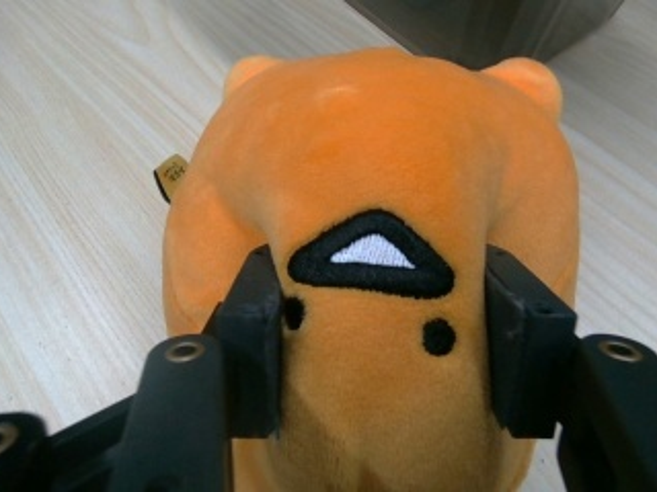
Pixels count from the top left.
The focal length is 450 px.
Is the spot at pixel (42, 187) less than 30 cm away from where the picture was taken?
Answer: yes
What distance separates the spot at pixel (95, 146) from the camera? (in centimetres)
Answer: 23 cm
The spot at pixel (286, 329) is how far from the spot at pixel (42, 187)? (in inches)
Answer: 8 in
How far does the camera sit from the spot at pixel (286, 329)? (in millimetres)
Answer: 75 mm
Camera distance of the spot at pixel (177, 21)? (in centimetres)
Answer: 27 cm
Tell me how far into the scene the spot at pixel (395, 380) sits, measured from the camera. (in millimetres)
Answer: 71 mm
